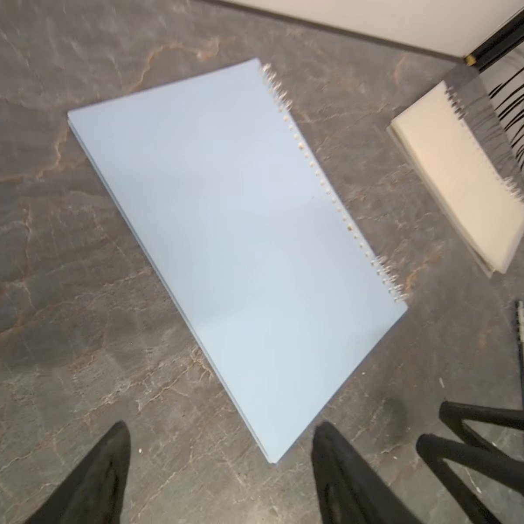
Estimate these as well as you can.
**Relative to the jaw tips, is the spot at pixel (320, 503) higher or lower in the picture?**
lower

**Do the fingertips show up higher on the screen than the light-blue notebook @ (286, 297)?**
no

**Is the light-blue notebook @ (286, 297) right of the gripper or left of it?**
right

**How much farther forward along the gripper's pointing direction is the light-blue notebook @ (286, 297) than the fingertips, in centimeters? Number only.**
13.8

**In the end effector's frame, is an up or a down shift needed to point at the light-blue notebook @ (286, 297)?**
down

